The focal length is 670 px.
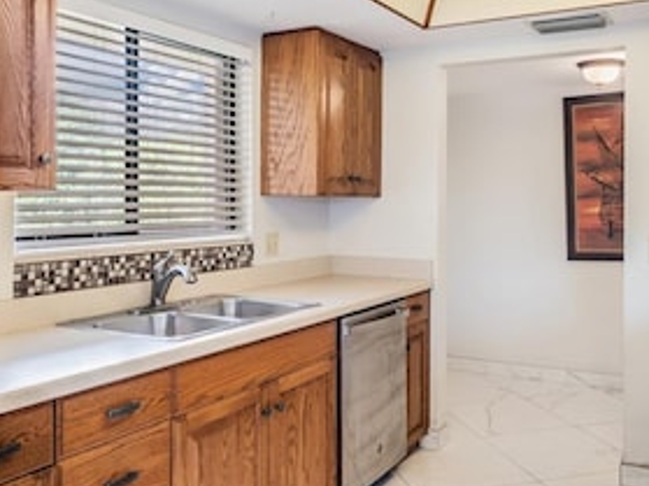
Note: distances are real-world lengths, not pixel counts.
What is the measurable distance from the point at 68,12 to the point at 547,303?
377cm

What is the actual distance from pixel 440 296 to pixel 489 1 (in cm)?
154

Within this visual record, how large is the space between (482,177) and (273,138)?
237 cm

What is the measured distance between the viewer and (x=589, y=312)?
15.4 ft

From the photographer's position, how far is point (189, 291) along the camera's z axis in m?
2.88

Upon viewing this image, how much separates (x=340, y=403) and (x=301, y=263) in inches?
37.7

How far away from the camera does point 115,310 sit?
2.55m

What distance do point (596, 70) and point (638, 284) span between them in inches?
60.7

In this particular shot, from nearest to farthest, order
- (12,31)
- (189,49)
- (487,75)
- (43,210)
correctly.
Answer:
(12,31)
(43,210)
(189,49)
(487,75)

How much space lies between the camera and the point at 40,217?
2.31 metres

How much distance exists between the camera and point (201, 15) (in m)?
2.91

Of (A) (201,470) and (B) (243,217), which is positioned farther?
(B) (243,217)

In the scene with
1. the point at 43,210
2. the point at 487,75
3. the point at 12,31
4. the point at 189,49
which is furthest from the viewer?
the point at 487,75

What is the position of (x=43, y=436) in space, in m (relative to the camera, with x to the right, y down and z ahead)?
(-0.65, 0.45, 1.64)

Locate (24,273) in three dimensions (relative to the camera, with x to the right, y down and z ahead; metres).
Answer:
(-0.96, 0.09, 2.25)

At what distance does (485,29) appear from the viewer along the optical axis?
306 centimetres

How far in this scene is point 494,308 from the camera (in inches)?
200

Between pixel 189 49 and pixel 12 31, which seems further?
pixel 189 49

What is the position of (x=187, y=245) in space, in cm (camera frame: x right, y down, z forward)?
(-56, 0, 287)

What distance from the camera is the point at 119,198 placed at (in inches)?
103

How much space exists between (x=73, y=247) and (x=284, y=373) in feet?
2.82

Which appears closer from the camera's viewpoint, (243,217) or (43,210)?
(43,210)

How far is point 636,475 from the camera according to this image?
300 cm
